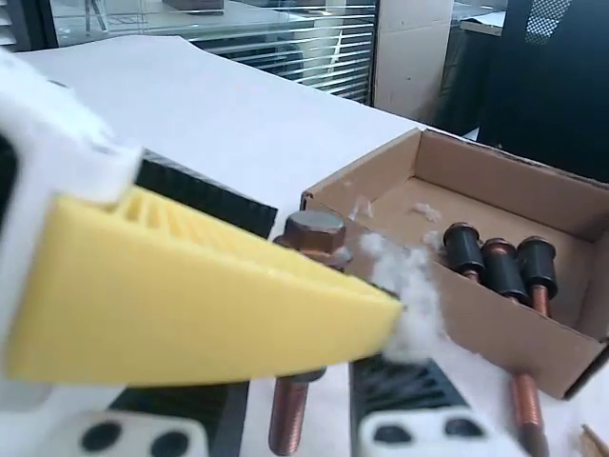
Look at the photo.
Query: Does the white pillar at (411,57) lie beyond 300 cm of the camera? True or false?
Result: false
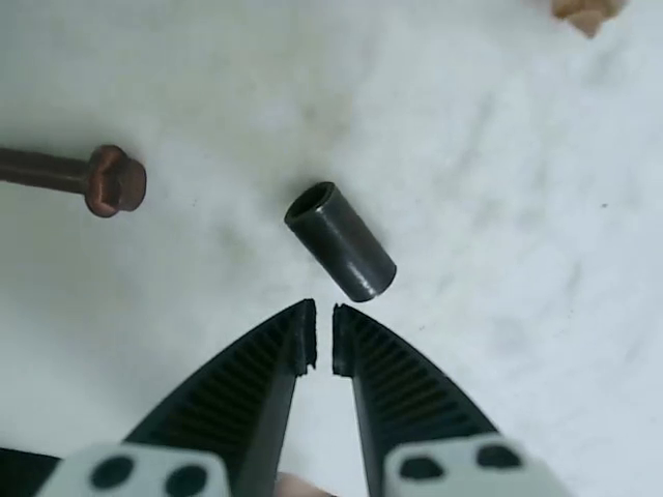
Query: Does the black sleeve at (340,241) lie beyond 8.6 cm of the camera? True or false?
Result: true
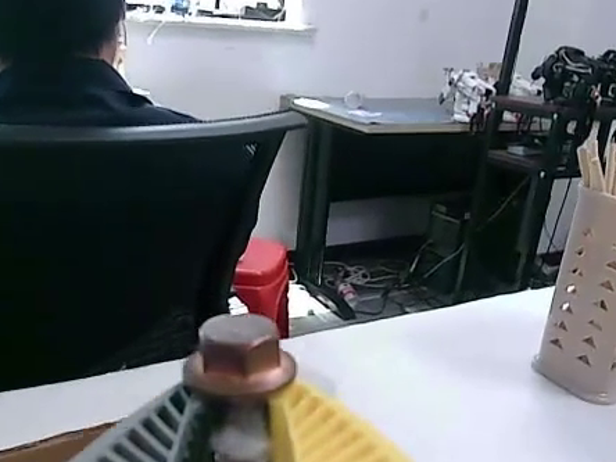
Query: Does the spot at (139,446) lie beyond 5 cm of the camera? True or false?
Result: true
